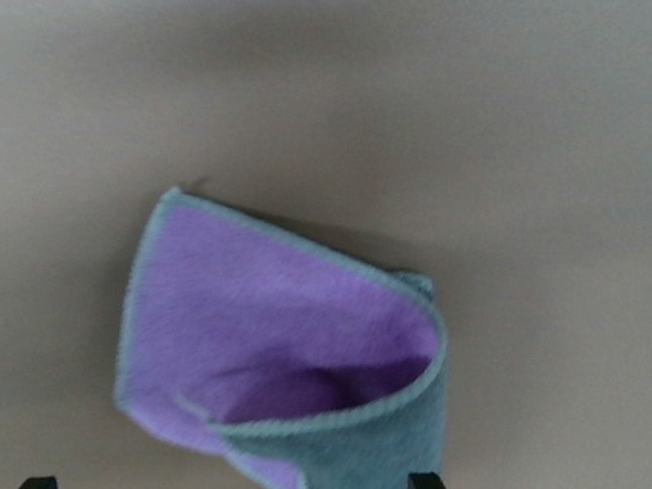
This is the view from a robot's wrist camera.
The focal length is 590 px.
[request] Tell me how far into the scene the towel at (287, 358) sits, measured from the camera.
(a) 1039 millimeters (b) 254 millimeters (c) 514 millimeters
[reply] b
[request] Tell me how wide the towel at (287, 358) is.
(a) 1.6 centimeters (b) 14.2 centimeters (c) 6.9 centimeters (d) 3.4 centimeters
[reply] b
